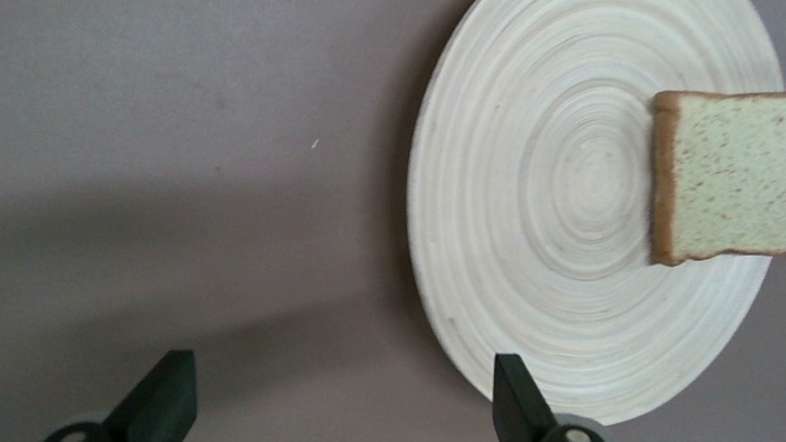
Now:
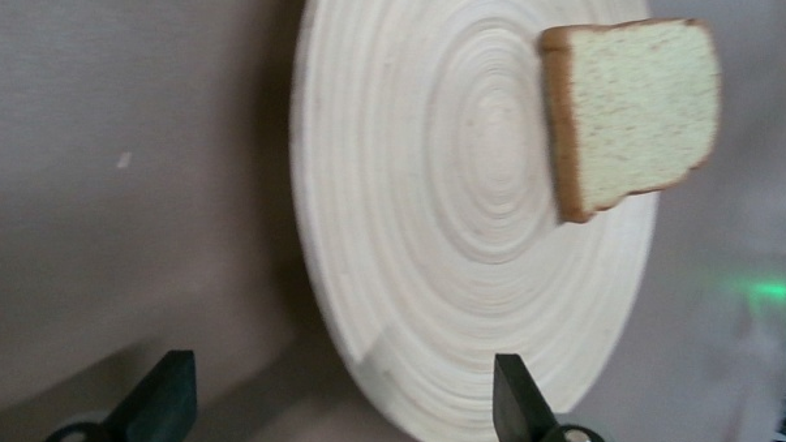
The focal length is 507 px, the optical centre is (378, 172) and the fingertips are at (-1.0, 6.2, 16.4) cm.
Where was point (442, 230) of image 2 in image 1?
[527, 238]
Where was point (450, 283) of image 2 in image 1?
[525, 280]
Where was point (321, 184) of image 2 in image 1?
[426, 179]
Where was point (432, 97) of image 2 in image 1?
[534, 134]
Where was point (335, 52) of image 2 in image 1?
[452, 95]
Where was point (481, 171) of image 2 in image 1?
[573, 200]
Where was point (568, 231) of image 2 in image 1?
[658, 271]
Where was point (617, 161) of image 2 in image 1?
[717, 217]
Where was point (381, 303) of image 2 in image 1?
[459, 273]
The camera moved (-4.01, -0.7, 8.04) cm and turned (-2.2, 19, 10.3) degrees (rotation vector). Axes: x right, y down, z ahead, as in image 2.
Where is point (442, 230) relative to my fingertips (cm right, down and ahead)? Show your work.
In image 1: (527, 238)
Lens distortion: small
With the camera's turn undone = (527, 238) rotated by (2.2, -19, -10.3) degrees = (363, 204)
Parallax in x = 363 - 442 = -79 px
Pixels from centre = 363 - 378 = -15 px
Depth = (focal length * move right - pixels from centre * move ahead) / parallax = (507 * (-4.01) - (-15) * 8.04) / (-79) = (-2033.07 - (-120.6)) / (-79) = -1912.47 / (-79) = 24.2 cm
Right of the camera = (x - centre x) * depth / focal length = (442 - 378) * 24.2 / 507 = 3.1 cm
Down from the camera = (y - centre y) * depth / focal length = (230 - 172) * 24.2 / 507 = 2.8 cm
Offset = (right, down, depth) - fingertips = (3.1, 2.8, 24.2) - (-1.0, 6.2, 16.4) = (4.1, -3.4, 7.8) cm
Between the fingers? no
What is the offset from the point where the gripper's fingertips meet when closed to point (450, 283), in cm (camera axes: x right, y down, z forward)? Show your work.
In image 1: (525, 280)
Lens distortion: small
With the camera's turn undone = (525, 280) rotated by (2.2, -19, -10.3) degrees = (368, 244)
Parallax in x = 368 - 450 = -82 px
Pixels from centre = 368 - 378 = -10 px
Depth = (focal length * move right - pixels from centre * move ahead) / parallax = (507 * (-4.01) - (-10) * 8.04) / (-82) = (-2033.07 - (-80.4)) / (-82) = -1952.67 / (-82) = 23.8 cm
Right of the camera = (x - centre x) * depth / focal length = (450 - 378) * 23.8 / 507 = 3.4 cm
Down from the camera = (y - centre y) * depth / focal length = (283 - 172) * 23.8 / 507 = 5.2 cm
Offset = (right, down, depth) - fingertips = (3.4, 5.2, 23.8) - (-1.0, 6.2, 16.4) = (4.4, -1.0, 7.4) cm
Between the fingers? no
